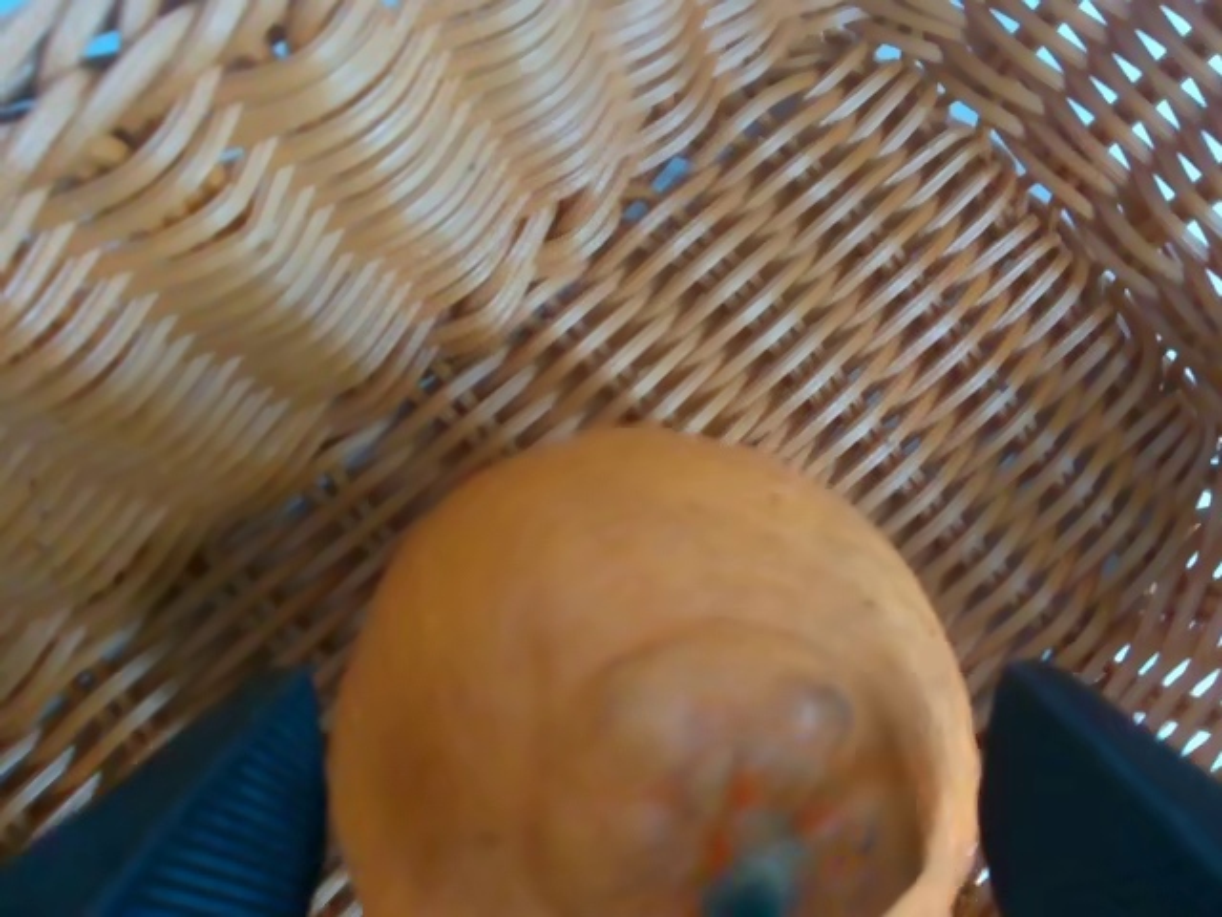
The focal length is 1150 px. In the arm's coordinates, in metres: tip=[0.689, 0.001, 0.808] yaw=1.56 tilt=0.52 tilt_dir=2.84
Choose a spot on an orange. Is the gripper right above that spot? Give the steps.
Orange: pixel (650, 669)
Spot straight below the gripper: (653, 748)
Error right in the picture ≈ -0.003 m
Error up in the picture ≈ 0.010 m
Picture right, in the arm's axes = (cos(yaw), sin(yaw)) = (cos(1.56), sin(1.56)) = (0.011, 1.000)
Picture up, in the arm's axes = (-sin(yaw), cos(yaw)) = (-1.000, 0.011)
Move = error right × picture right + error up × picture up = -0.003 × (0.011, 1.000) + 0.010 × (-1.000, 0.011) = (-0.010, -0.003) m
New position = tip + move = (0.689, 0.001) + (-0.010, -0.003) = (0.679, -0.002) m
Distance to move = √((-0.010)² + (-0.003)²) = 0.010 m
Lined up (within 0.02 m)? 0.010 < 0.02, so yes
